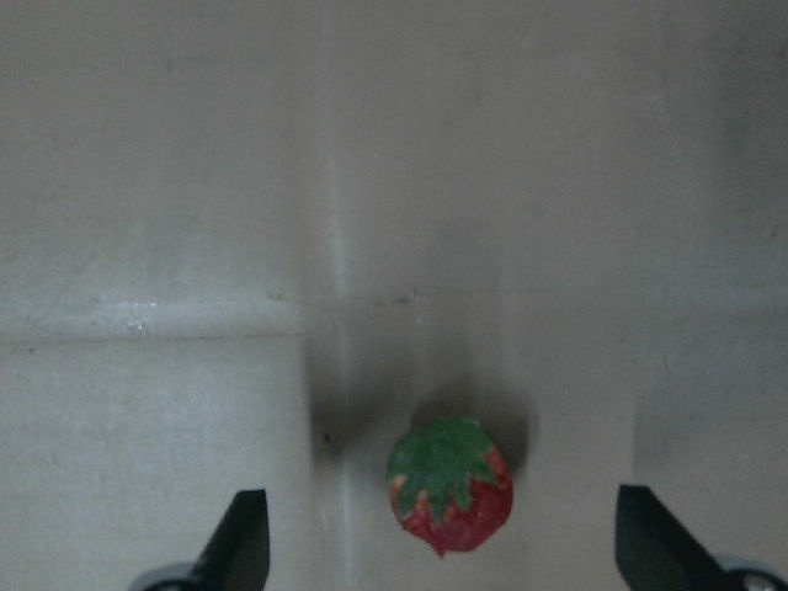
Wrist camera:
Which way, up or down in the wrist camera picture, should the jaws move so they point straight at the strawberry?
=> up
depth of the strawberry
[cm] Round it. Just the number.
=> 14
